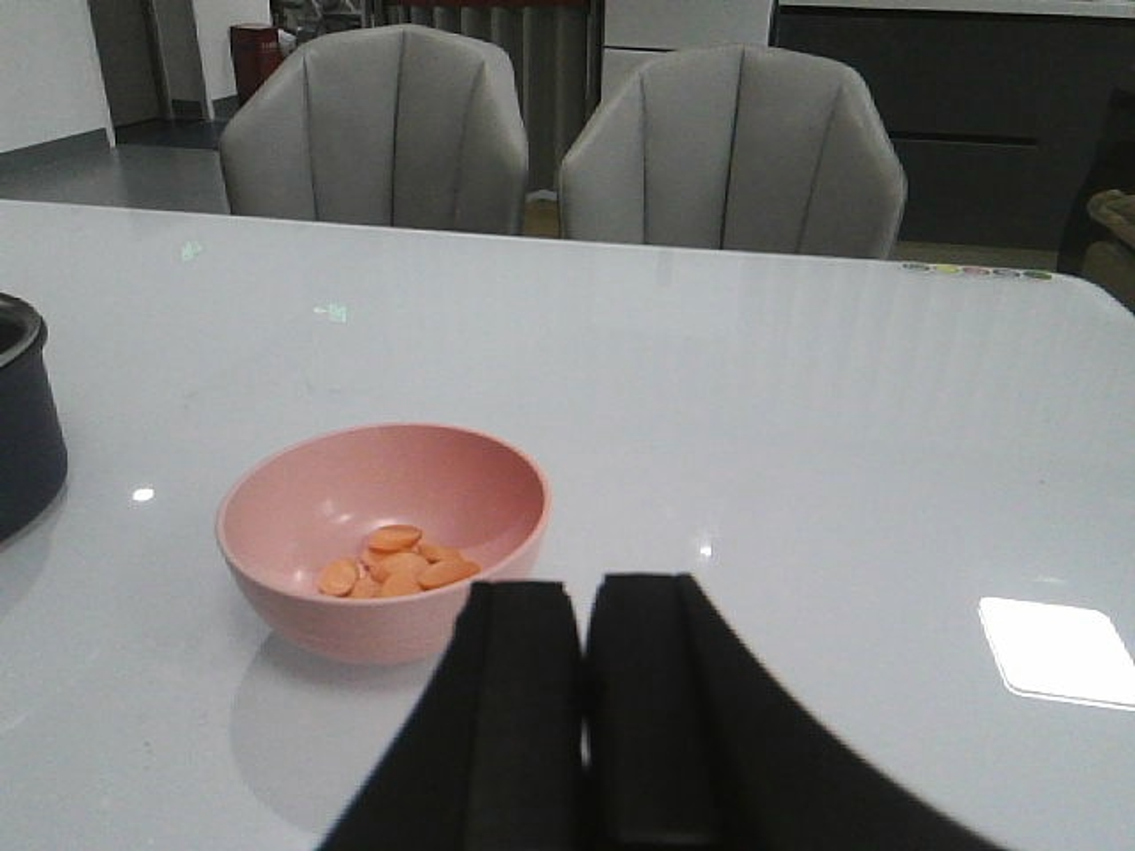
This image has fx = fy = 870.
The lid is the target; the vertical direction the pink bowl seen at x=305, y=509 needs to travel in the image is up.
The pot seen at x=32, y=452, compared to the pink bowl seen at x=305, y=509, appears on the left side in the image.
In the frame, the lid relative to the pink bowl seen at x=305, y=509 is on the left.
